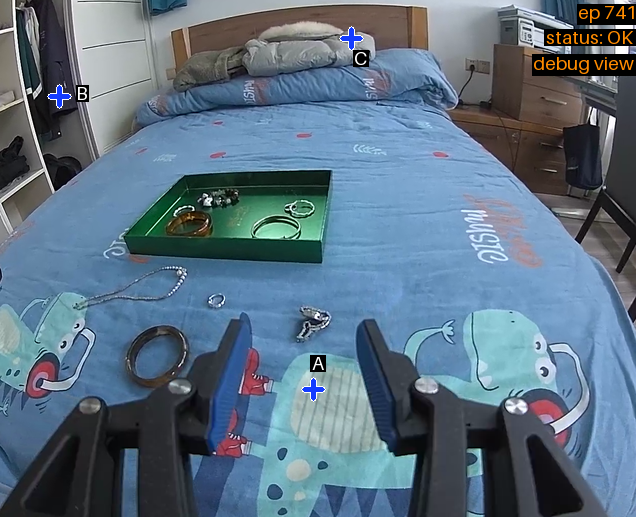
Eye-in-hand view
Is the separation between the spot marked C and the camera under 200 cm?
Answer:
Yes
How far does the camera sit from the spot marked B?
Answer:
The spot marked B sits about 96.7 cm away.
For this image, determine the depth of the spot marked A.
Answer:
It's 26.0 cm away.
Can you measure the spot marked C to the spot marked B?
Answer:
Just about 146.9 cm.
